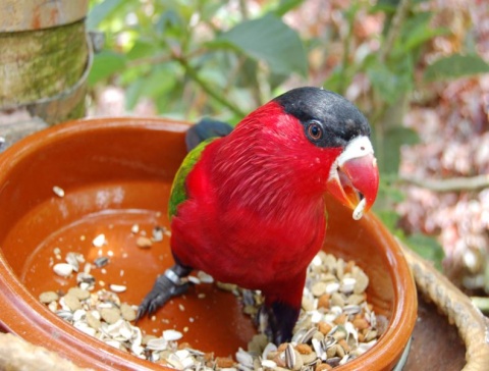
(1) What distance separates the green leaf at <268, 44> from the red parrot at <268, 199>?
(A) 5.2 in (B) 7.9 in
Solution: (B) 7.9 in
(2) Say whether the green leaf at <268, 44> sits closer to the lens than the red parrot at <268, 199> does.
(A) Yes (B) No
Solution: (B) No
(3) How far apart, point to point, are point <323, 157> and point <36, 106>?
(A) 3.4 in (B) 1.0 in (C) 1.8 in (D) 6.5 in
Solution: (D) 6.5 in
(4) When you look at this picture and think about how far things are from the camera, which would you say is nearer, point <36, 106> or point <323, 157>?
(A) point <36, 106> (B) point <323, 157>
Solution: (B) point <323, 157>
(5) How far away does point <143, 150> sit from the point where this was shot?
(A) 10.7 in (B) 22.2 in
Solution: (B) 22.2 in
(6) Find the distance between point <80, 170> and the camera.
(A) 10.1 in (B) 21.4 in
Solution: (B) 21.4 in
(7) Next, the distance between point <80, 170> and point <143, 150>.
(A) 1.6 in (B) 3.2 in (C) 6.4 in (D) 13.0 in
Solution: (A) 1.6 in
